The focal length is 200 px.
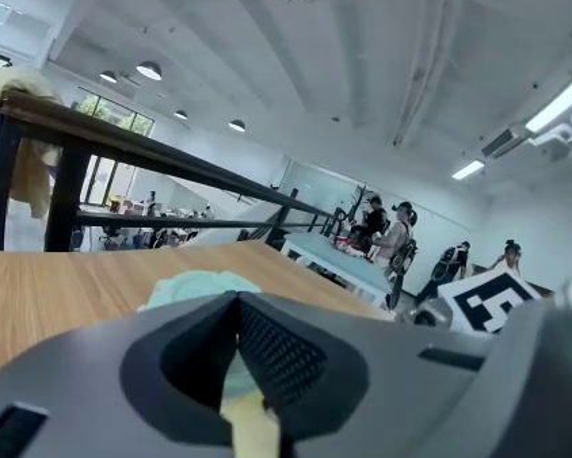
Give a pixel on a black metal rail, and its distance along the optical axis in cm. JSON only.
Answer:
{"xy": [138, 148], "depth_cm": 37.3}

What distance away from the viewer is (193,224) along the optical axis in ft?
2.496

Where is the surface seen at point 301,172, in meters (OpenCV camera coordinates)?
(0.520, -1.714, 6.239)

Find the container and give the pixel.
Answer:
(193, 289)

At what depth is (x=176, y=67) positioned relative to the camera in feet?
12.453

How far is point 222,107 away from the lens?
5658mm

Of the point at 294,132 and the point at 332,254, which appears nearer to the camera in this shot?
the point at 332,254

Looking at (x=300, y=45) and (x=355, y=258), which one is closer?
(x=355, y=258)

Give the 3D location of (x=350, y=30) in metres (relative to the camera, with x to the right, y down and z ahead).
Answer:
(1.156, -2.808, 2.210)

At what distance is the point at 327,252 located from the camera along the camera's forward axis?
171.8cm

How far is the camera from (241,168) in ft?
20.481

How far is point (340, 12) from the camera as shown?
191.1cm

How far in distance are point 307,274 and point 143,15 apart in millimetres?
5141

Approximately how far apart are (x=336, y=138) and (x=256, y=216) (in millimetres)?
3309

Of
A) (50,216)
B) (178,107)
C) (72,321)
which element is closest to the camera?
(72,321)

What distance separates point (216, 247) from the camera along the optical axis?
701 mm

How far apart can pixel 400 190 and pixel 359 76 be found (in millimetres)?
3120

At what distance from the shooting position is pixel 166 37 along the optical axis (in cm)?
267.6

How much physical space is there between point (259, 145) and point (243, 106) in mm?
1442
